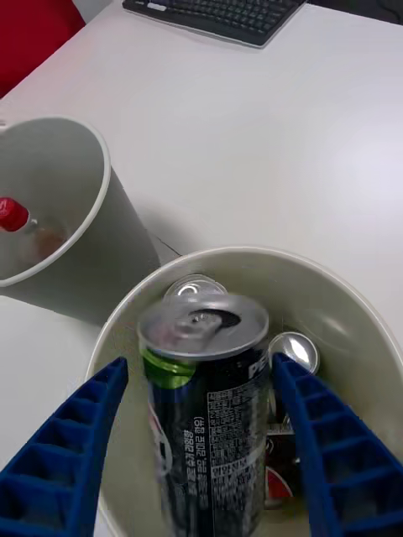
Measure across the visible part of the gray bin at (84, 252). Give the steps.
True size ≈ 23.6 cm
Edge pixels: (80, 124), (80, 320)
Apparent size = 320 − 124 = 196 px
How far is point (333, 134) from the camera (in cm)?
54.5
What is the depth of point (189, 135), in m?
0.615
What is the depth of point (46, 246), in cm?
38.9
